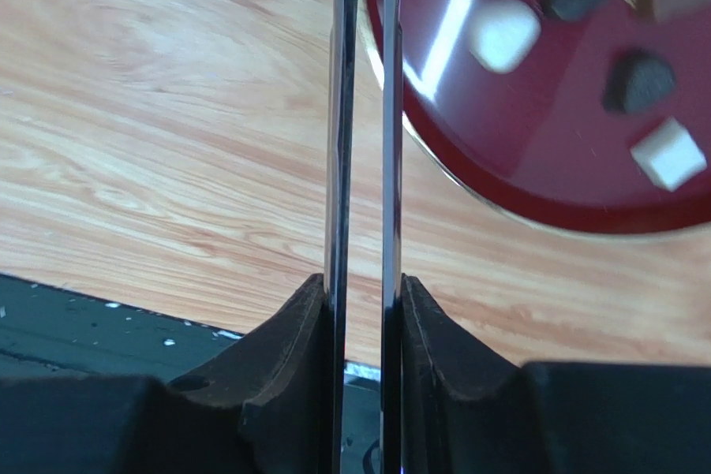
Forward gap along the gripper's axis between gripper tips and the chocolate located at x=640, y=79? I need it in centimetres. Roughly is fine. Write numbers in words.
Answer: thirteen centimetres
Say the depth of the dark red plate located at x=574, y=170. I need it in centimetres. Roughly is fine. Write numbers in words.
Answer: twenty-nine centimetres
Before grasping the dark red plate located at x=574, y=170, does the gripper need to go left? (Y/N)
Answer: N
Do we move right or left to line up with the chocolate located at x=640, y=79?
Answer: right
